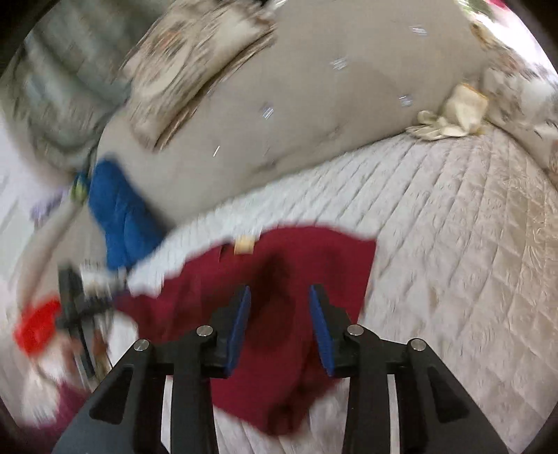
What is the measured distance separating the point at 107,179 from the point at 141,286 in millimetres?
424

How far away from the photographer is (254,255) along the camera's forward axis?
30.0cm

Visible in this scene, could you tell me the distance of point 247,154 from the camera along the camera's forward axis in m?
0.46

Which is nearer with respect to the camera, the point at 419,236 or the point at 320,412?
the point at 320,412

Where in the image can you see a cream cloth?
(453, 115)

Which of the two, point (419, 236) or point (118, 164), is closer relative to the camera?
point (419, 236)

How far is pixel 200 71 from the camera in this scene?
1.084ft

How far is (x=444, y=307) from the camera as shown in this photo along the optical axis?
13.4 cm

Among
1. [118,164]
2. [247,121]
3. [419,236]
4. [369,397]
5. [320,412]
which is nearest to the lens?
[369,397]

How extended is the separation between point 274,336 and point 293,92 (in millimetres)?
384

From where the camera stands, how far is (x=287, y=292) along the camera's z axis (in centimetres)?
21.7

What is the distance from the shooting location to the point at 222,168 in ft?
1.68

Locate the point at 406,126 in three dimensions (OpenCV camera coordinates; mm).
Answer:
(241, -204, 315)

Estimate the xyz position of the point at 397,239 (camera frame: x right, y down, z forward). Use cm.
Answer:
(12.7, 0.6, 20.6)

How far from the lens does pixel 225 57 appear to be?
309 millimetres

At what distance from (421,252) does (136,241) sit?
2.862 feet

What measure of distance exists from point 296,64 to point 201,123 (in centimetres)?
26.8

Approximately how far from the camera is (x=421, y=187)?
22.4 centimetres
